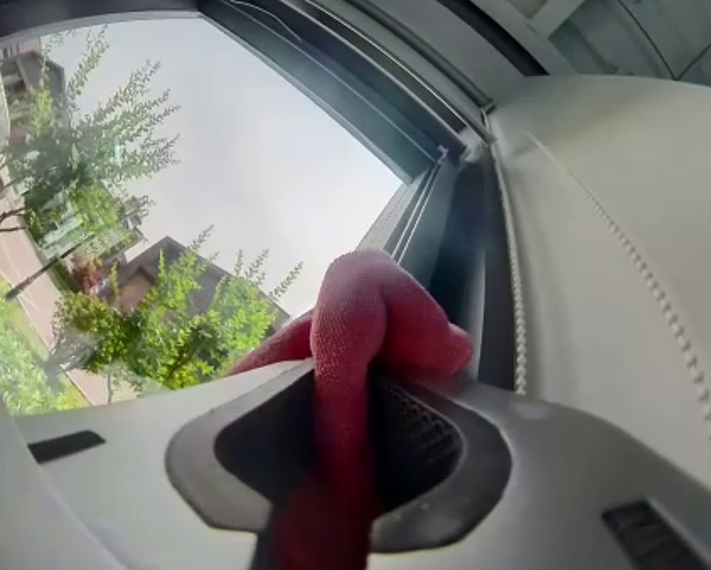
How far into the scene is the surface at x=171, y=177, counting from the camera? approximately 228.0 centimeters
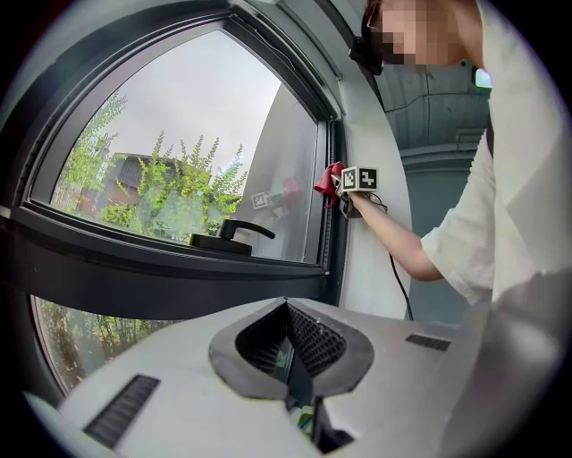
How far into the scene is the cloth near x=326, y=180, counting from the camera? approximately 45.9 centimeters
